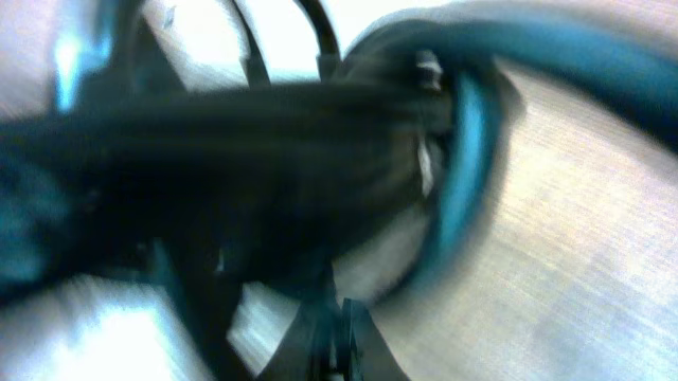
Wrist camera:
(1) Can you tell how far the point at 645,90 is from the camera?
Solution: Approximately 15.6 centimeters.
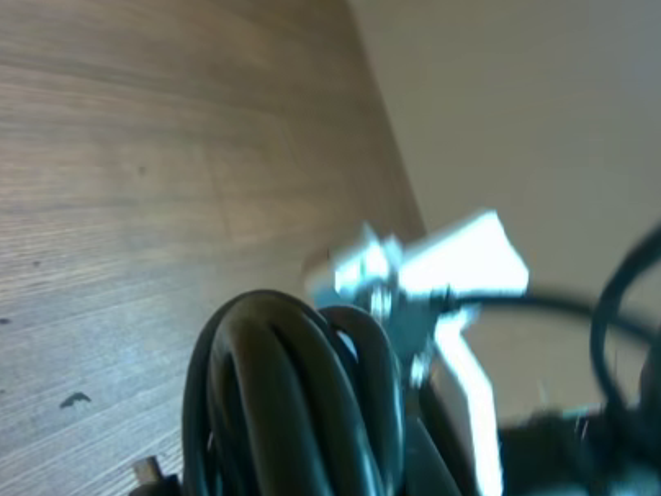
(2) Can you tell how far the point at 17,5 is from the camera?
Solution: Approximately 38.6 centimeters.
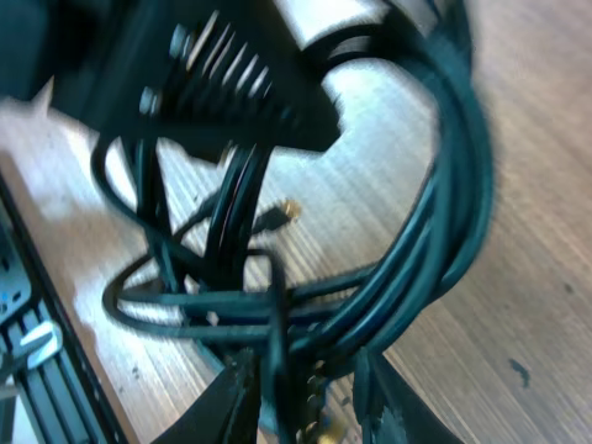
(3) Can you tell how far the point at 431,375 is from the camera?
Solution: Approximately 27.0 centimeters.
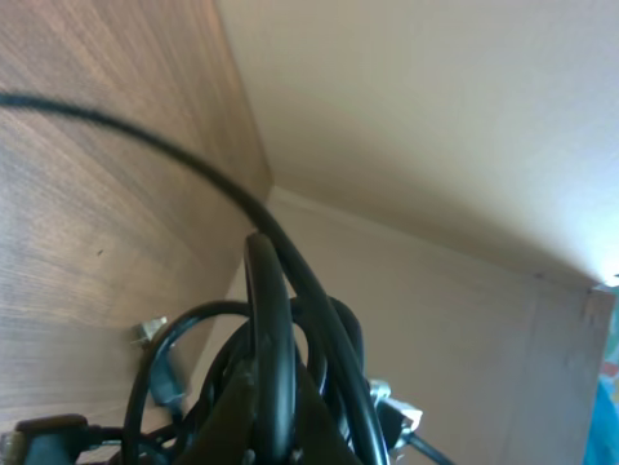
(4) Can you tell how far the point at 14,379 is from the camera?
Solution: Approximately 35.7 centimeters.
